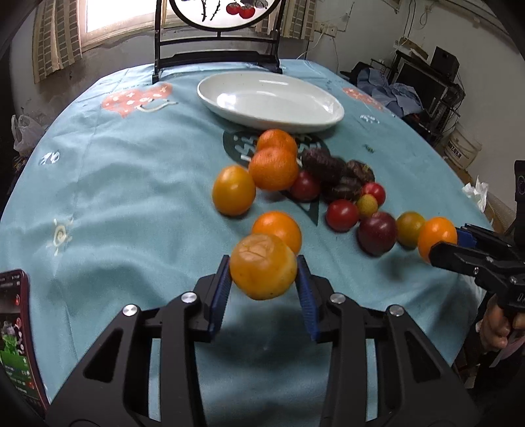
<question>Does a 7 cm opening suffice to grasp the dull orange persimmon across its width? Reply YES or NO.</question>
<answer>YES</answer>
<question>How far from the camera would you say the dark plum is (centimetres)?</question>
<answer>15.1</answer>
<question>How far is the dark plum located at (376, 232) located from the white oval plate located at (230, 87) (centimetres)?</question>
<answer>36.1</answer>
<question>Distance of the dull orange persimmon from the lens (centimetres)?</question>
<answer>9.8</answer>
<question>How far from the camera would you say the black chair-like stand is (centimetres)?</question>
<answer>44.1</answer>
